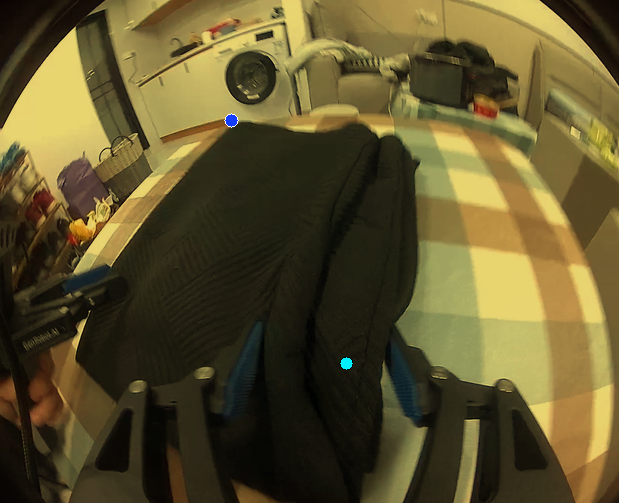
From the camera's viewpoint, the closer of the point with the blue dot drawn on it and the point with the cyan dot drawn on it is the point with the cyan dot drawn on it.
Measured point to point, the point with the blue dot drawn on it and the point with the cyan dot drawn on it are 284.7 cm apart.
